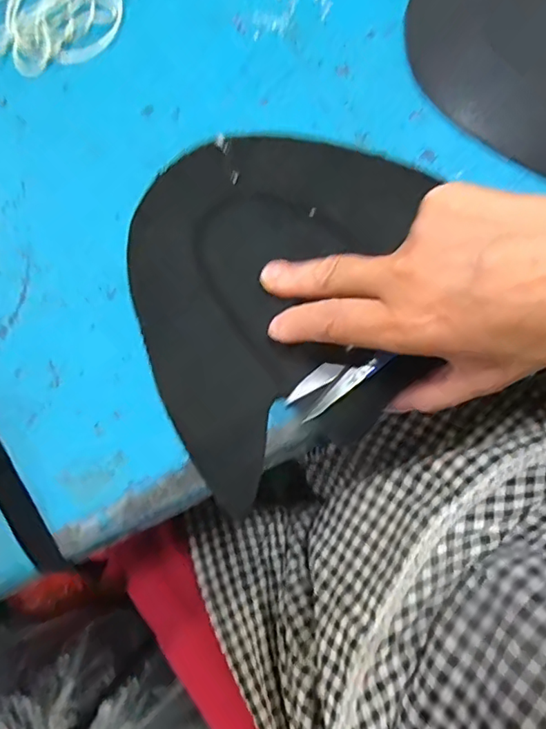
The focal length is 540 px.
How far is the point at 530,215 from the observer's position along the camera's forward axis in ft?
0.666

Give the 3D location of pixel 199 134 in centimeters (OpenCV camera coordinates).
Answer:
(-4.1, -13.1, 30.5)

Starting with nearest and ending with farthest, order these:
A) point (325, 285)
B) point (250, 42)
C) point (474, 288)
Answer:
point (474, 288), point (325, 285), point (250, 42)

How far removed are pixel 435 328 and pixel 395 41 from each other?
198mm

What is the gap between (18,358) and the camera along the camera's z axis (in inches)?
11.34

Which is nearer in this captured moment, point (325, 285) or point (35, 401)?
point (325, 285)

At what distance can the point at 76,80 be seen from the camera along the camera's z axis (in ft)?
1.047

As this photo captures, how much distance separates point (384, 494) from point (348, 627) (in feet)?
0.276

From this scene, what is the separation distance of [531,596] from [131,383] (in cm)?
21.9

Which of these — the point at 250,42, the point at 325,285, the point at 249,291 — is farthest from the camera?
the point at 250,42

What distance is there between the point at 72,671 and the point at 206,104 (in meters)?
0.775

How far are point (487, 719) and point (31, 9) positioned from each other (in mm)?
443

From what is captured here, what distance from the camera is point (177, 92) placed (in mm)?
310

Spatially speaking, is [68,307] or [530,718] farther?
[68,307]

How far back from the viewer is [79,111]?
12.49 inches

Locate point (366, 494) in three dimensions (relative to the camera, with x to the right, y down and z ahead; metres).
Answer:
(0.065, 0.089, 0.365)

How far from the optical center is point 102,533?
27.4 centimetres

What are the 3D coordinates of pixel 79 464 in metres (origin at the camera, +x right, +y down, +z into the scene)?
(-0.098, 0.050, 0.279)

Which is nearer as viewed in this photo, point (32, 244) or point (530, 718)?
point (530, 718)

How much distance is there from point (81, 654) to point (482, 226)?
819mm

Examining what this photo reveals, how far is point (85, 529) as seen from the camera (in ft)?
0.899

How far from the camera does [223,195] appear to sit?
295 millimetres

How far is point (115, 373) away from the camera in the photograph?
0.939 feet
